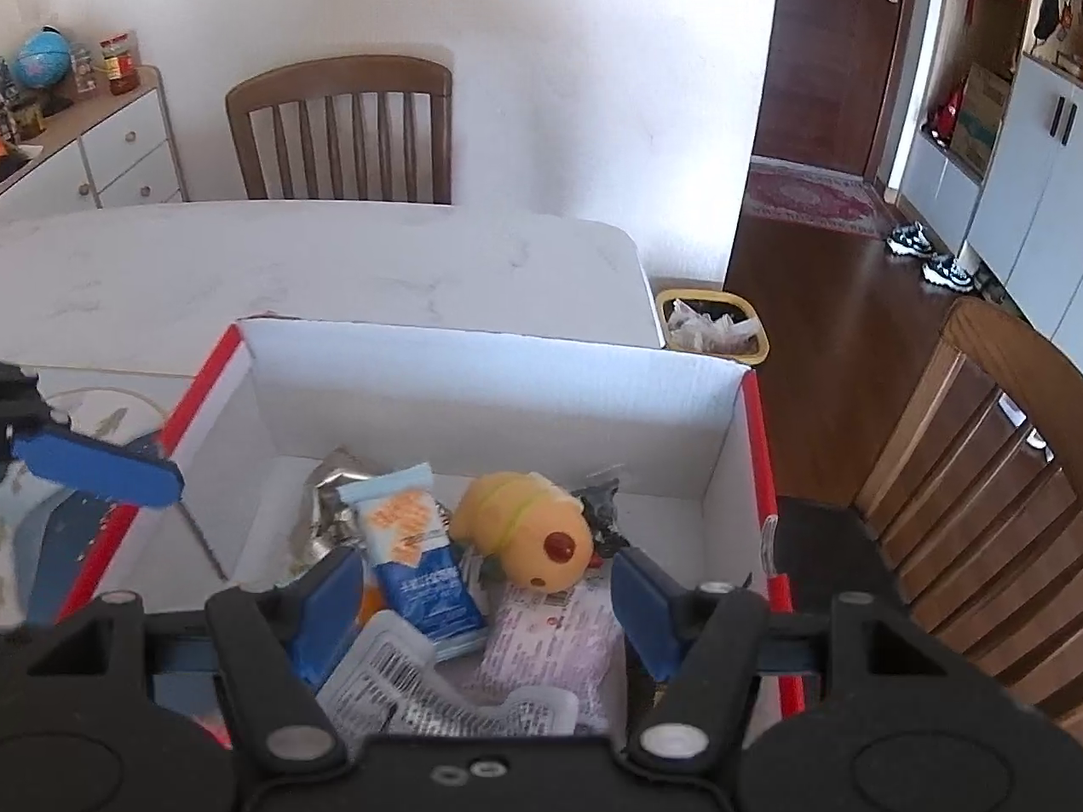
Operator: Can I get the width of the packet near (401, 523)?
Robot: I'd say 3.9 cm.
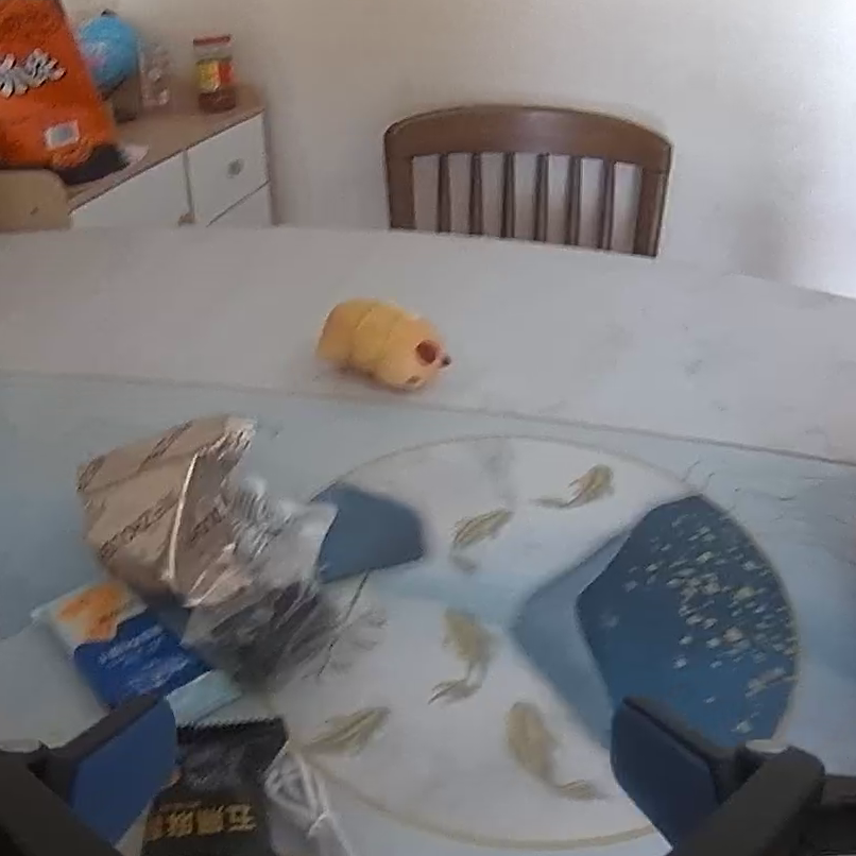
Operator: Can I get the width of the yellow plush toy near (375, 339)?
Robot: I'd say 4.5 cm.
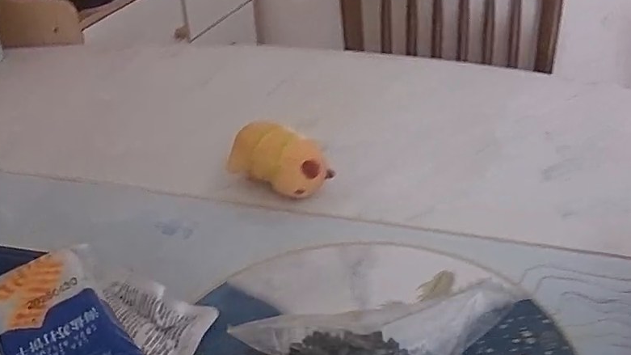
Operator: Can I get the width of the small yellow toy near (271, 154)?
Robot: I'd say 4.3 cm.
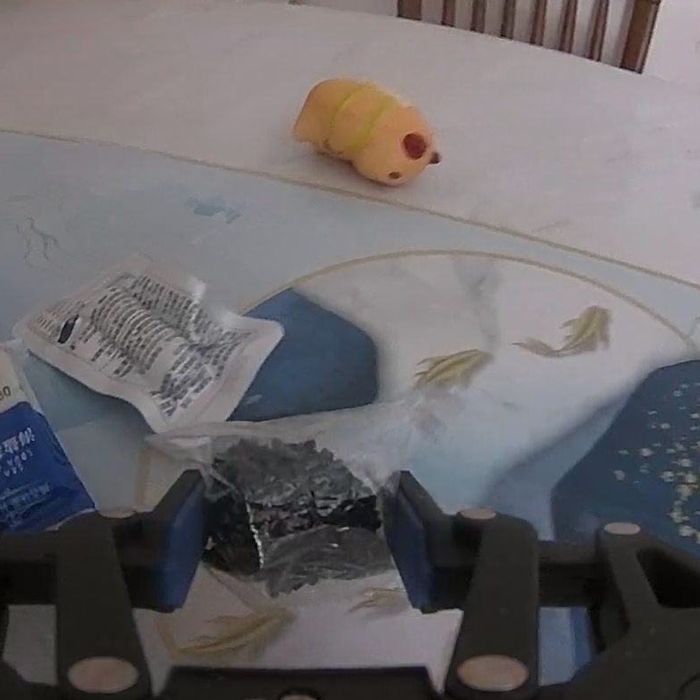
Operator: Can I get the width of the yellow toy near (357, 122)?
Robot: I'd say 4.4 cm.
